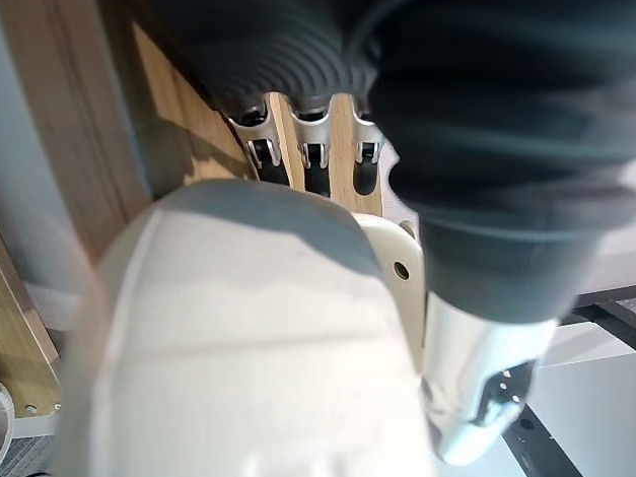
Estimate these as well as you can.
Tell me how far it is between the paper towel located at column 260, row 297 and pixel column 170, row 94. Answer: I don't see a paper towel.
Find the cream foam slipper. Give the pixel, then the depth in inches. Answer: column 250, row 352, 2.7 in
